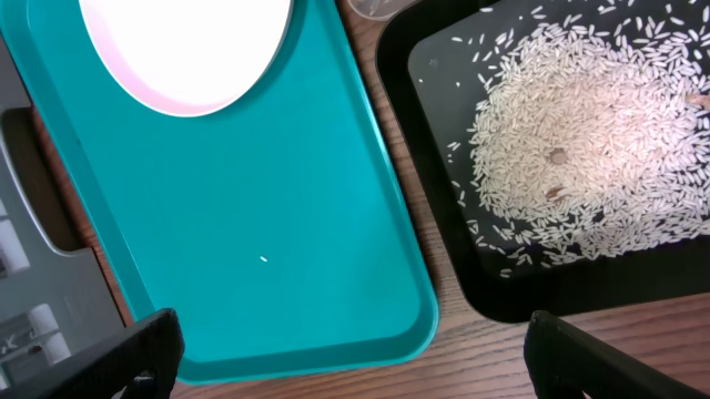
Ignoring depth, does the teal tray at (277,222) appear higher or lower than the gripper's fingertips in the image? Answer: higher
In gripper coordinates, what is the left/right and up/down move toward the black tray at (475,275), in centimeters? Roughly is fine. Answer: right by 8, then down by 8
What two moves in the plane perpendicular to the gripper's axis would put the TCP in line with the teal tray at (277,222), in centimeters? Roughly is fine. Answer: left by 6, then down by 7
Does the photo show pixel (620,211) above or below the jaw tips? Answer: above
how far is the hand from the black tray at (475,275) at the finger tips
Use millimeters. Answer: 169
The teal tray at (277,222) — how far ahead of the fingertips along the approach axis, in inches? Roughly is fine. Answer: 7
